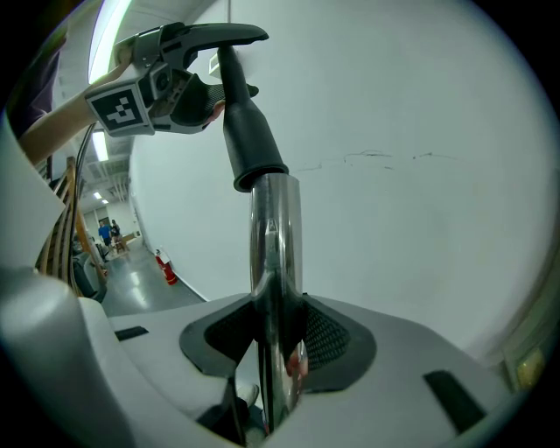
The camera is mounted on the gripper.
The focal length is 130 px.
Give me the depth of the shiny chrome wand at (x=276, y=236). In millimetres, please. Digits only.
83
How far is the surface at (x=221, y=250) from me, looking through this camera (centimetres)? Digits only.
52.9
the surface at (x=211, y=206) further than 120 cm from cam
No
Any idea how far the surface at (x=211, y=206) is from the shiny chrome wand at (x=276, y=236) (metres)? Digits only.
0.482
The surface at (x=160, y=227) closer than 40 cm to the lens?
No
